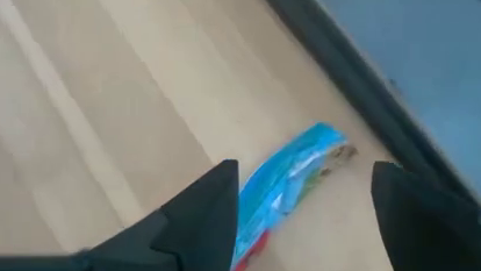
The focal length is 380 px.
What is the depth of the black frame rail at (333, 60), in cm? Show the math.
True size ≈ 2.5 cm
Edge pixels: (323, 69), (351, 45)
Size in pixels = √((351 - 323)² + (69 - 45)²) = 37 px
Distance from the camera = focal length × true size / size in pixels = 380 × 2.5 / 37 = 25.7 cm
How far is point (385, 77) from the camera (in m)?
0.248
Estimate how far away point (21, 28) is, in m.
0.229
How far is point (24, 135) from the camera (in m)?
0.210
